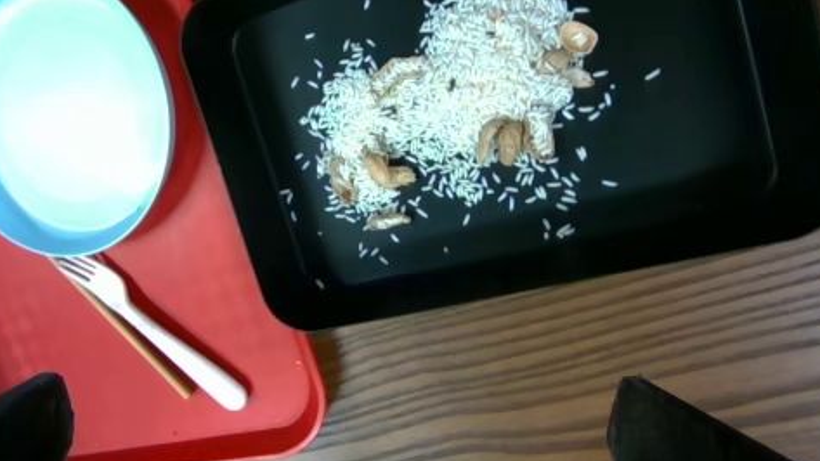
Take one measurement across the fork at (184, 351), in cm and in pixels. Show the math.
Actual span ≈ 15.5 cm
Edge pixels: (72, 258), (245, 403)
Apparent span = √((245 − 72)² + (403 − 258)²) = 226 px
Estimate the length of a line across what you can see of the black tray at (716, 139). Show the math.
Actual span ≈ 27.4 cm
Edge pixels: (213, 142), (817, 24)
Apparent span = √((817 − 213)² + (142 − 24)²) = 615 px
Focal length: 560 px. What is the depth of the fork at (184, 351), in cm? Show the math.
Distance from the camera = focal length × actual span / apparent span = 560 × 15.5 / 226 = 38.4 cm
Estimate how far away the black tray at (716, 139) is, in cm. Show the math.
Distance from the camera = focal length × actual span / apparent span = 560 × 27.4 / 615 = 24.9 cm
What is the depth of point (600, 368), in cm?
30.4
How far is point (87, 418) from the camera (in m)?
0.421
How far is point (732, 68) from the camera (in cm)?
25.7
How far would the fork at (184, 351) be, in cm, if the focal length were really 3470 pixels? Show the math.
Distance from the camera = focal length × actual span / apparent span = 3470 × 15.5 / 226 = 238.0 cm
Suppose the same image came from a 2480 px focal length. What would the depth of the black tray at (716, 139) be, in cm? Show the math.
Distance from the camera = focal length × actual span / apparent span = 2480 × 27.4 / 615 = 110.5 cm
